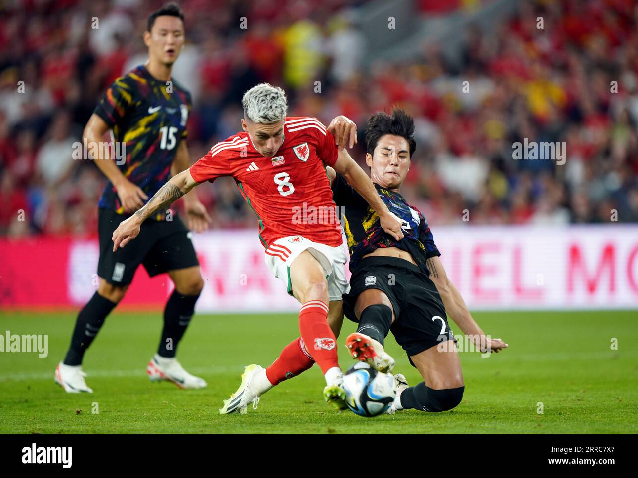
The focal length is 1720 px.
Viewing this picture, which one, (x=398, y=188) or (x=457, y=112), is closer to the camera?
(x=398, y=188)

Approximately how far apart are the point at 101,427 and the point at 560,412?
9.40 ft

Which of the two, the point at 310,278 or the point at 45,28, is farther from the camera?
the point at 45,28

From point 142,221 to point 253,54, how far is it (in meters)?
23.5

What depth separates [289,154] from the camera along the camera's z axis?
1017 cm

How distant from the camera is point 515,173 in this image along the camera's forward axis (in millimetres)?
29626

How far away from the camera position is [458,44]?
37.7 metres

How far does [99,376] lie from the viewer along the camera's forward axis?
1518 centimetres

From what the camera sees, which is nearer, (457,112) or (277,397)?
(277,397)

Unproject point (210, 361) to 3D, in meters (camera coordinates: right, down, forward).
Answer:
(-1.10, 1.24, 17.36)

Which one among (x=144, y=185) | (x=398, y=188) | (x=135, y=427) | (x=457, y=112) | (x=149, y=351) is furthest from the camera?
(x=457, y=112)

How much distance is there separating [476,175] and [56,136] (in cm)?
749

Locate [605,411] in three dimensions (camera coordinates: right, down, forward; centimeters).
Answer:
(176, 106, 1058)

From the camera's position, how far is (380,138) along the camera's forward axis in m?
11.2

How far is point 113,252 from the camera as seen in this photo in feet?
43.7

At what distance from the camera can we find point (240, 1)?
37593mm

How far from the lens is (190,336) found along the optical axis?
71.7 ft

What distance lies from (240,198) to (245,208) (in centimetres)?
29

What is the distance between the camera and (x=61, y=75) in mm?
32592

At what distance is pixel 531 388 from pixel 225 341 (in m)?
7.85

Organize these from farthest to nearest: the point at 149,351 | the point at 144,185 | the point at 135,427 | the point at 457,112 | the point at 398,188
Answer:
the point at 457,112
the point at 149,351
the point at 144,185
the point at 398,188
the point at 135,427

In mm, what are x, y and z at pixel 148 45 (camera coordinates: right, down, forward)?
(-1414, -1604, 14210)

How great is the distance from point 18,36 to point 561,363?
22.1 m
